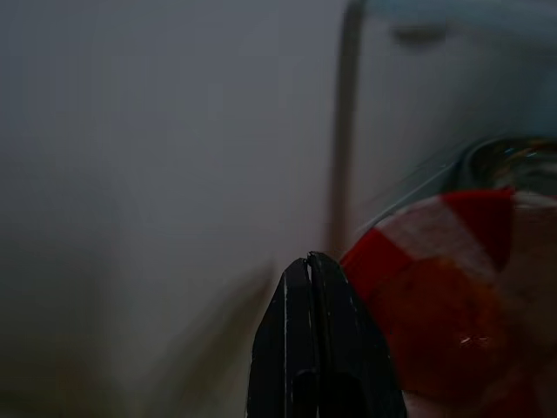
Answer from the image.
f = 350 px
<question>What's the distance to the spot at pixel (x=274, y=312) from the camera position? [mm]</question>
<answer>approximately 81 millimetres</answer>
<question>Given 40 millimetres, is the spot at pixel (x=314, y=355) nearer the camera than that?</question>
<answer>no</answer>
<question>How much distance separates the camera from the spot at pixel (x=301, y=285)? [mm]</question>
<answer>approximately 87 millimetres</answer>
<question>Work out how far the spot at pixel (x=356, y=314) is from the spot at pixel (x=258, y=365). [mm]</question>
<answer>approximately 24 millimetres</answer>
